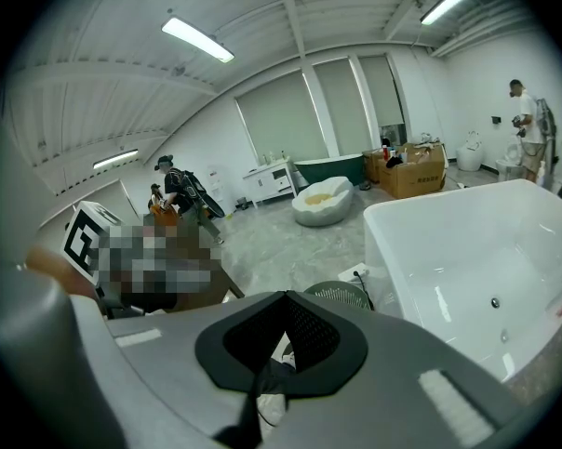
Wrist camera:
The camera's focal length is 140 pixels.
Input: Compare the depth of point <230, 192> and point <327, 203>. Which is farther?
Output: point <230, 192>
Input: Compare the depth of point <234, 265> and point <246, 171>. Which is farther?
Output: point <246, 171>
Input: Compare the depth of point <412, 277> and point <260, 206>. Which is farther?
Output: point <260, 206>
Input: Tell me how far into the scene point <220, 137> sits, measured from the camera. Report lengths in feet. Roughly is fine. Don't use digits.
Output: nine feet
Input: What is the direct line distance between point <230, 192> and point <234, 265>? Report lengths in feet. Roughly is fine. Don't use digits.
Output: eight feet
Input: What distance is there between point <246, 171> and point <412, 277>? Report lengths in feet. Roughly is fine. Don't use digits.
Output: eleven feet
